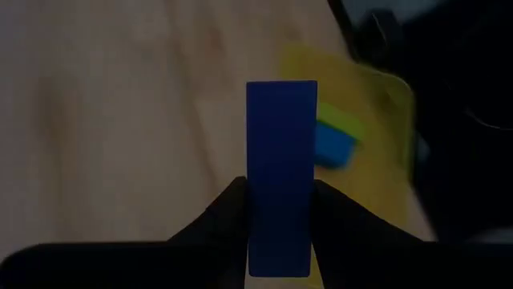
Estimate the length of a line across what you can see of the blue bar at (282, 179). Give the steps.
Physical size: about 2.2 cm
Edges: (247, 179), (313, 179)
Size in the image = 313 - 247 = 66 px
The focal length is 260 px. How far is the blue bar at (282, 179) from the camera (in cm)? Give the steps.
Depth = focal length * physical size / size in the image = 260 * 2.2 / 66 = 8.7 cm
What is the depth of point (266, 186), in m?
0.086
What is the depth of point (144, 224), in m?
0.224
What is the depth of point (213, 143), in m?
0.254
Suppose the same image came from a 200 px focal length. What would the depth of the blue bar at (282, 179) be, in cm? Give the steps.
Depth = focal length * physical size / size in the image = 200 * 2.2 / 66 = 6.7 cm
